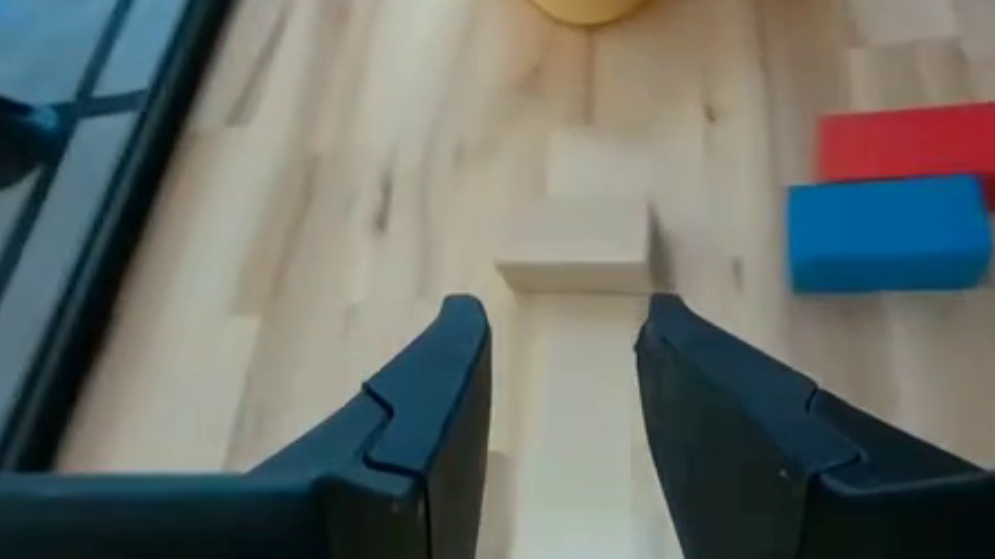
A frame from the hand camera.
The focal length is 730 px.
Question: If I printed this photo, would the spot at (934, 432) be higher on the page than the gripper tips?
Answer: no

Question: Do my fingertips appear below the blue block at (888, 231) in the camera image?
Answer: yes

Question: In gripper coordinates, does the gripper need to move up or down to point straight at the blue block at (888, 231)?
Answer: down

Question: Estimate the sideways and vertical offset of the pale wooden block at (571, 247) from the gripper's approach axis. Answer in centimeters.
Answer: right by 1.8; down by 5.2

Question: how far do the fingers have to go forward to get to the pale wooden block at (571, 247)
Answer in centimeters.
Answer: 15.7

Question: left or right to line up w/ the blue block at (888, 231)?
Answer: right

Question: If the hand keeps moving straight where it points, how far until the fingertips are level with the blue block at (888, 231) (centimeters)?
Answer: 12.7

